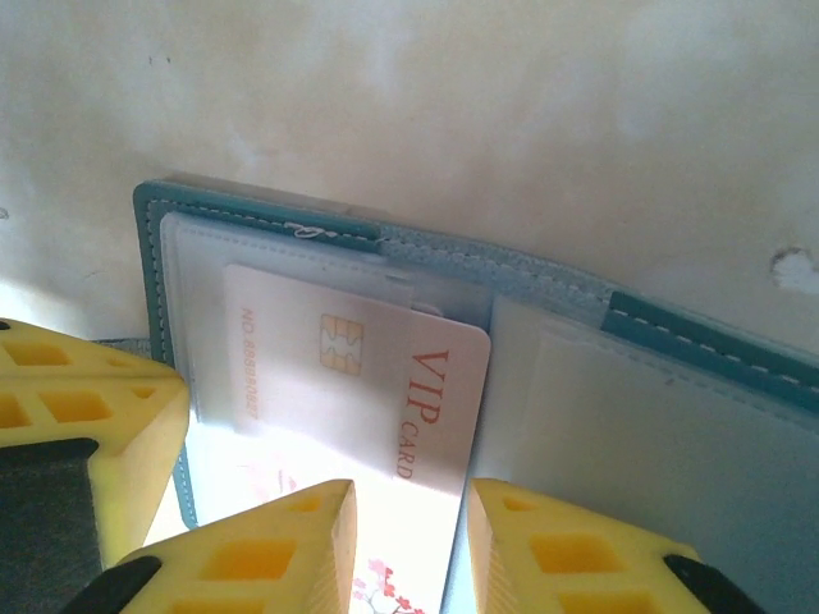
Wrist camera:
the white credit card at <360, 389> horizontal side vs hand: Left
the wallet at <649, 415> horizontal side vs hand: Right
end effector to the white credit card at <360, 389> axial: 1.3 centimeters
